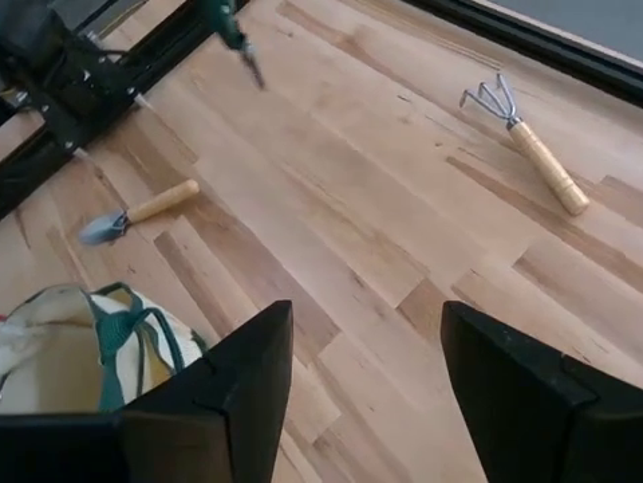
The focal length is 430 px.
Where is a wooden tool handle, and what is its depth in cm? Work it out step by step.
Location: (568, 192)
Edges: (515, 126), (582, 211)
Span in the image = sqrt((582 - 515)^2 + (211 - 126)^2) = 108 px
Actual span: about 9.2 cm
Depth = focal length * actual span / span in the image = 430 * 9.2 / 108 = 36.6 cm
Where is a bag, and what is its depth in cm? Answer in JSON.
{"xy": [82, 349], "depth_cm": 35.0}
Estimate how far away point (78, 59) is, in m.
0.554
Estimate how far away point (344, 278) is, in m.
0.390
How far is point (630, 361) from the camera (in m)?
0.298
